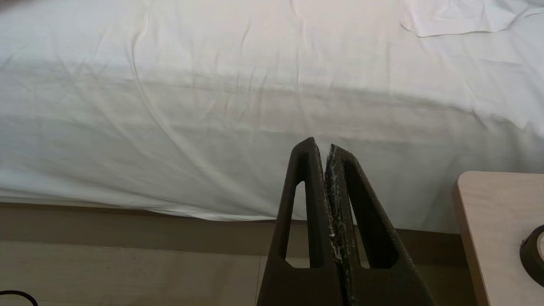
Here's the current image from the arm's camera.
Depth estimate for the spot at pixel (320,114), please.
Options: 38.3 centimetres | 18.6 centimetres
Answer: 38.3 centimetres
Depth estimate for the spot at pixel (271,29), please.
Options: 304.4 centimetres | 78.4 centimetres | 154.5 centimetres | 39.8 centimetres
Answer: 39.8 centimetres
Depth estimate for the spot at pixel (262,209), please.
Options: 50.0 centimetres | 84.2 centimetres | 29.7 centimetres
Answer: 50.0 centimetres
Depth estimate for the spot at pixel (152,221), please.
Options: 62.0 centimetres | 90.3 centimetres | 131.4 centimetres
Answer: 90.3 centimetres
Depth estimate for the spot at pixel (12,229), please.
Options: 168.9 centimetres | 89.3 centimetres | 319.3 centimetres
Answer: 89.3 centimetres
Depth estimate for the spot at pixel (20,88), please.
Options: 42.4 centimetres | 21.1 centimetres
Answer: 42.4 centimetres
